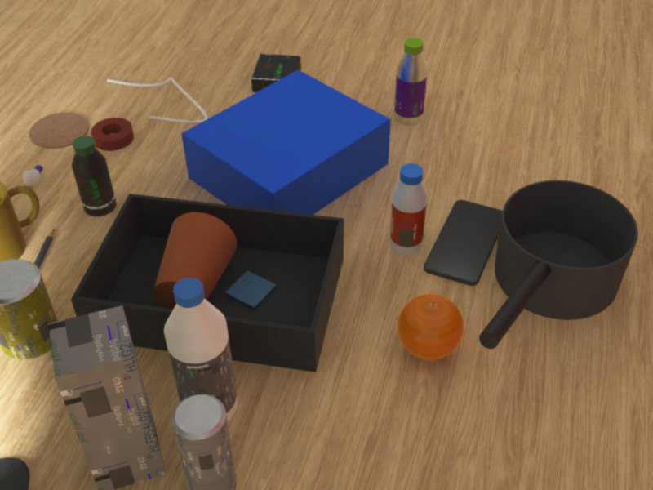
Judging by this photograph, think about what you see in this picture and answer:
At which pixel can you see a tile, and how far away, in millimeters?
(250, 290), 1093 millimeters

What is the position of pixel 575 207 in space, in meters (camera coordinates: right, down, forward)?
(0.342, -0.051, 1.138)

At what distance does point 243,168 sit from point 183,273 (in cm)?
20.8

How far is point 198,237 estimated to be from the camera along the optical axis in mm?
1054

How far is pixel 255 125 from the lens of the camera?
1.231 meters

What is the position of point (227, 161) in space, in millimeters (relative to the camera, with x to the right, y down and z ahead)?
(-140, -118, 1169)

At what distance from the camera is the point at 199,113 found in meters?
1.406

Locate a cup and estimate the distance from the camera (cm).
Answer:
(194,255), 103.7 cm

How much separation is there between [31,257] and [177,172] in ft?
0.851

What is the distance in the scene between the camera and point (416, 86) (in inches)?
52.03

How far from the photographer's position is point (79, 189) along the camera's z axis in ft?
3.907

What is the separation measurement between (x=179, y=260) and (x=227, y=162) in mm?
199

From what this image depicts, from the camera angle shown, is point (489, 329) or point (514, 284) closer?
point (489, 329)

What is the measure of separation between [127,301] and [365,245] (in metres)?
0.334

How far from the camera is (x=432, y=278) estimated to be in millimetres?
1118

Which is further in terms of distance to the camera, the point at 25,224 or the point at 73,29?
the point at 73,29

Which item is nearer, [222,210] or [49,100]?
[222,210]

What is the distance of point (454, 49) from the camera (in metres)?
1.546

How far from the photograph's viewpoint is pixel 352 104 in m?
1.266
